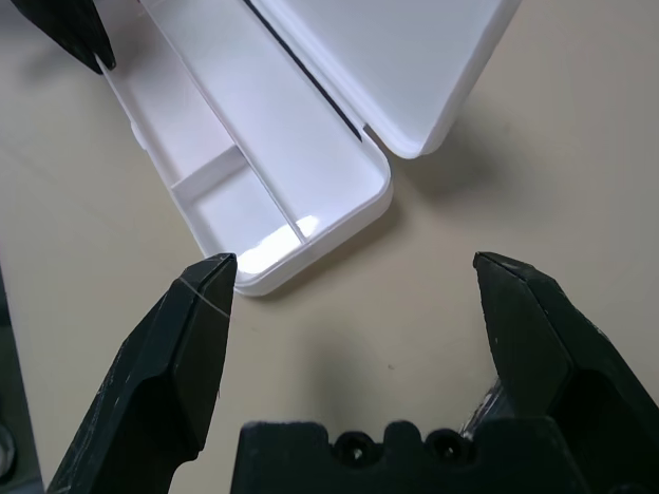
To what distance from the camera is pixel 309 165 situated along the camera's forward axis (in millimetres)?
185

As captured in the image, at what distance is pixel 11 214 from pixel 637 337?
0.272 metres

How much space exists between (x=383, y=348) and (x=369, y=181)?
0.231 feet

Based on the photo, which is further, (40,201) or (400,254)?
(40,201)

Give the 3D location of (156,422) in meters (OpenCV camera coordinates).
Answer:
(-0.032, 0.032, 0.075)

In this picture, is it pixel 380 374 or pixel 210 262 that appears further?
pixel 380 374

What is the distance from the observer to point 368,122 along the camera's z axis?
0.598 ft

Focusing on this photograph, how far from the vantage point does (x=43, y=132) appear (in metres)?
0.215

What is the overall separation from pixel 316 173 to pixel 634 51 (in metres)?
0.163

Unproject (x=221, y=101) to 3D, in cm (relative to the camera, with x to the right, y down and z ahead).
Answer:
(-5.4, -7.3, 20.6)

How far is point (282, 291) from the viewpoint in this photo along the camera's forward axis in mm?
167

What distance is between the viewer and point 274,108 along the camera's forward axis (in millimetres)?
201

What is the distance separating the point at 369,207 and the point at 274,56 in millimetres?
106

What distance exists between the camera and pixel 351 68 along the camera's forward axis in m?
0.188

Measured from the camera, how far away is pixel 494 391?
0.146 m

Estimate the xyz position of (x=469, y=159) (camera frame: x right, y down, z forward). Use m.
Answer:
(0.062, -0.038, 0.184)

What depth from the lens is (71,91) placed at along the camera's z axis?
8.88 inches

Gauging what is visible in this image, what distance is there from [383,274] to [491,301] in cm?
6.0

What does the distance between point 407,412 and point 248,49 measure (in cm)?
19.2

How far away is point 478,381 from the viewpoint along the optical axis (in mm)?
147

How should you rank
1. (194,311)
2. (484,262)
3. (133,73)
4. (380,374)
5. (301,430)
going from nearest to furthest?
(301,430), (194,311), (484,262), (380,374), (133,73)

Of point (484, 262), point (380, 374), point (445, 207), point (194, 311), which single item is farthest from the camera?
point (445, 207)
